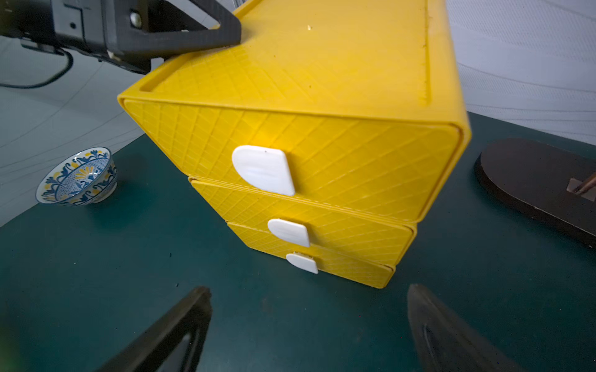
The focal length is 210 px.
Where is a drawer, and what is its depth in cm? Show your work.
Location: (367, 273)
Edges: (236, 234), (389, 279)
Apparent span = √((389 − 236)² + (279 − 234)²) = 159 px
Actual span ≈ 18.1 cm
Distance = focal length × actual span / apparent span = 210 × 18.1 / 159 = 23.9 cm
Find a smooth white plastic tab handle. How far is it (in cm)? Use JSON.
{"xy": [261, 167], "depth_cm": 12.7}
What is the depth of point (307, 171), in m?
0.125
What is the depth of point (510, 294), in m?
0.231
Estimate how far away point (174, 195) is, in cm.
38.5
